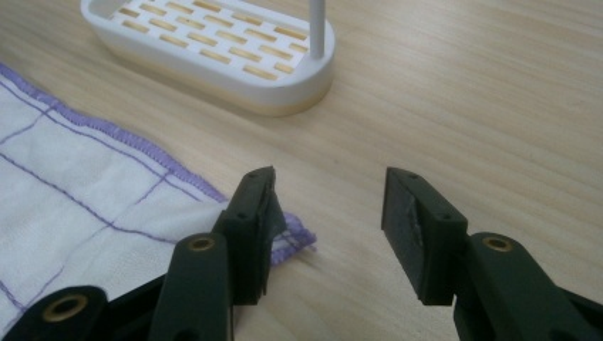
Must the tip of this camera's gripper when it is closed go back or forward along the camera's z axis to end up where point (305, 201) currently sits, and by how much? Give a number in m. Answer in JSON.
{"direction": "forward", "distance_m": 0.044}

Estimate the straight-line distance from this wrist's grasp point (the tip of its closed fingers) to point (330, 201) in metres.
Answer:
0.045

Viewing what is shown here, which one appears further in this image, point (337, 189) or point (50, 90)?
point (50, 90)

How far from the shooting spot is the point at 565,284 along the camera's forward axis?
0.134m

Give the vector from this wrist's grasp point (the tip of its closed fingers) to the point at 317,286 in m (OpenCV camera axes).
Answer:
(-0.001, 0.046, 0.026)

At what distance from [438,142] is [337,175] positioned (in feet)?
0.192

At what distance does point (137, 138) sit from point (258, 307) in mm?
117

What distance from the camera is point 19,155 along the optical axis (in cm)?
17.6

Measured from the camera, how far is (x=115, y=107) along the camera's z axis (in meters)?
0.188

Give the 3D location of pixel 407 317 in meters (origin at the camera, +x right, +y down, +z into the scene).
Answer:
(0.046, 0.063, 0.132)

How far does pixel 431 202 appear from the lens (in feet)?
0.257

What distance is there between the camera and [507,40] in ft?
0.648

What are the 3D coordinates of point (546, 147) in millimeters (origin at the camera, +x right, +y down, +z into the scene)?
(131, -12, 163)

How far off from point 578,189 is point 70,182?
0.865ft

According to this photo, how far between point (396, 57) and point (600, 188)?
12.7 cm

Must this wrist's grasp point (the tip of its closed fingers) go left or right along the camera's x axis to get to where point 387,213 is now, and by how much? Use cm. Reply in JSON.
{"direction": "right", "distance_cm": 2.0}

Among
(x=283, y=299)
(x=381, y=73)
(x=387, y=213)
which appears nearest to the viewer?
(x=387, y=213)

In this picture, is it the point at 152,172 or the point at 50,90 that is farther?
the point at 50,90

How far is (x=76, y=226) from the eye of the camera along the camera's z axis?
0.513 ft

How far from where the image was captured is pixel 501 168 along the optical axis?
15.9cm

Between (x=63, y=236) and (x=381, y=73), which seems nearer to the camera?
(x=63, y=236)

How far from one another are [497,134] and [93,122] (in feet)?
0.762

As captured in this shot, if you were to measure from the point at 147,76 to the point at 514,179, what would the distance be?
8.72 inches

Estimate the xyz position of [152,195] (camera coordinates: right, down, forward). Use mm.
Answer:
(-78, 13, 162)

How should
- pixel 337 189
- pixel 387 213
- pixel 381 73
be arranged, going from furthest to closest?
1. pixel 381 73
2. pixel 337 189
3. pixel 387 213

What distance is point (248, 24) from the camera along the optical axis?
19.6cm

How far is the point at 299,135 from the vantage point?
0.569 ft
